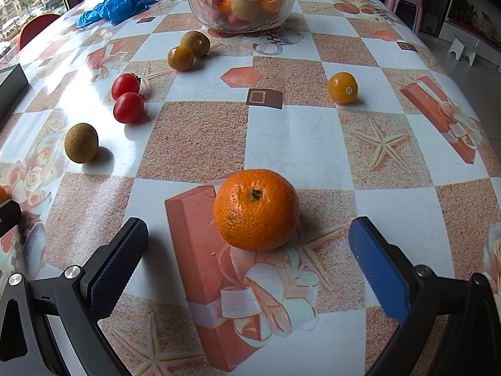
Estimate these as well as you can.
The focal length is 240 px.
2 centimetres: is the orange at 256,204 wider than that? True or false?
true
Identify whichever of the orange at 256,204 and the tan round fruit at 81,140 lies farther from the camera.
the tan round fruit
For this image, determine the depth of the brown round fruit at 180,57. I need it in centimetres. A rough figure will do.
18 centimetres
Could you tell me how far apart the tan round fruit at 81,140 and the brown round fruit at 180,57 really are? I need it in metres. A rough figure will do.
0.11 metres
